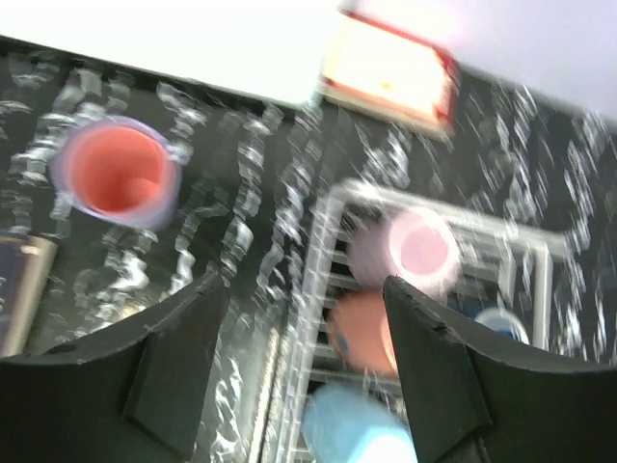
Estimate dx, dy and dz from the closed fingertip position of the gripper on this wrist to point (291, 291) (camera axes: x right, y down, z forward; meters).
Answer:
(-0.020, 0.049, 0.303)

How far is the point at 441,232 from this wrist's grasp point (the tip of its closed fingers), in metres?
0.254

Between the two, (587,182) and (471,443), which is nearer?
(471,443)

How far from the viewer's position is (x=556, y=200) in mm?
576

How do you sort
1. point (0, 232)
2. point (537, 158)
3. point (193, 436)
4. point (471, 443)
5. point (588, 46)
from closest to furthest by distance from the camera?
point (471, 443)
point (193, 436)
point (0, 232)
point (588, 46)
point (537, 158)

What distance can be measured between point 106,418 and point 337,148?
18.24 inches

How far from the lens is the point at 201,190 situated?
0.445 m

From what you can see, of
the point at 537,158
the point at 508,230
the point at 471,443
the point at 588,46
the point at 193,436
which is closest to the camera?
the point at 471,443

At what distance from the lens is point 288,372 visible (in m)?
0.436

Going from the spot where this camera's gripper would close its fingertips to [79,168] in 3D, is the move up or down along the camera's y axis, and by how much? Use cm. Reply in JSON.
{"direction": "up", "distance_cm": 7.5}

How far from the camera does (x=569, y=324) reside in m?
0.545

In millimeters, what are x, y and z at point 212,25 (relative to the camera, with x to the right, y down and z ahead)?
(-104, -223, 397)

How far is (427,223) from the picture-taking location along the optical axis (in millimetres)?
364

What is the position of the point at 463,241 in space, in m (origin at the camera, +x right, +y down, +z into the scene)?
(0.212, 0.009, 0.520)

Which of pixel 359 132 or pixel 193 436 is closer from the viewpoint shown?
pixel 193 436

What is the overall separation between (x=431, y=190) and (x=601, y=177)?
0.319 metres

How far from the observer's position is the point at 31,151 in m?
0.406

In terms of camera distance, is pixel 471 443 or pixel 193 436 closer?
pixel 471 443

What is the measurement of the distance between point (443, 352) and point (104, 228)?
415mm

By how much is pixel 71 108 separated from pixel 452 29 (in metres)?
0.501

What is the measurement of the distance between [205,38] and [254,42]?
52mm

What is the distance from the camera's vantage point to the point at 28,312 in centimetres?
37.5

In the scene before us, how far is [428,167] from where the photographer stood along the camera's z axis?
0.528 metres

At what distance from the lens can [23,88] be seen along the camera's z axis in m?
0.415

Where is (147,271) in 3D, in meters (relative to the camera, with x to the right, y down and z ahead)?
(-0.180, 0.041, 0.416)

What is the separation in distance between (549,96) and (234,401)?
0.657m

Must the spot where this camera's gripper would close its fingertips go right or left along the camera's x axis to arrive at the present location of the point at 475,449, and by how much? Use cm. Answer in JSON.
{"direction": "right", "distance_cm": 3.5}
